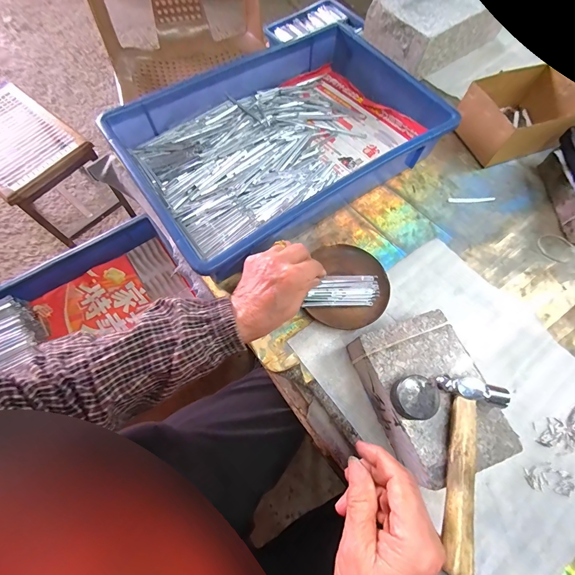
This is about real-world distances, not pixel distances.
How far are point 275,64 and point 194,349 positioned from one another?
1.567ft

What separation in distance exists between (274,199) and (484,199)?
1.060 ft

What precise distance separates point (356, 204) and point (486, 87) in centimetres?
28.0

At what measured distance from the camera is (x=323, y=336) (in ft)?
1.223

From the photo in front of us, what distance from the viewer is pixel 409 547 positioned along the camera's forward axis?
0.193m

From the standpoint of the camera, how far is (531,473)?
0.329 metres

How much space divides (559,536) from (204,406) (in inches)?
15.77

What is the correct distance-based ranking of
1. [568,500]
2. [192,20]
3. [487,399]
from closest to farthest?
[487,399] < [568,500] < [192,20]

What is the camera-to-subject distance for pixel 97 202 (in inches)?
43.59

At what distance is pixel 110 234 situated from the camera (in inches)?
26.01

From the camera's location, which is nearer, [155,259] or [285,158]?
[285,158]

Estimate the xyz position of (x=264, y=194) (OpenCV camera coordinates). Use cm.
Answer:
(-3.3, -13.1, 43.2)

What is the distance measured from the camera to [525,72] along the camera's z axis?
18.93 inches

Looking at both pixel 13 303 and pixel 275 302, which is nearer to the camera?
pixel 275 302

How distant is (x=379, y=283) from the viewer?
0.395 m

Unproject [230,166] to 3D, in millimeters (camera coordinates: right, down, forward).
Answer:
(-83, -175, 443)

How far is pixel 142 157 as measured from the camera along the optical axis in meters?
0.450

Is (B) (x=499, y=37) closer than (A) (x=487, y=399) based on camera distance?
No

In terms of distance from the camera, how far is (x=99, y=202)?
3.638 ft

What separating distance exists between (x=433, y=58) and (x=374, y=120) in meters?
0.159

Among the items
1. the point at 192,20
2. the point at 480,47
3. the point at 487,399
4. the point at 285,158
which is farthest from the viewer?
the point at 192,20

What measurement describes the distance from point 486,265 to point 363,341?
24.2cm

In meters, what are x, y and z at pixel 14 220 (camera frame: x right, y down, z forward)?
(-0.927, -0.226, 1.042)
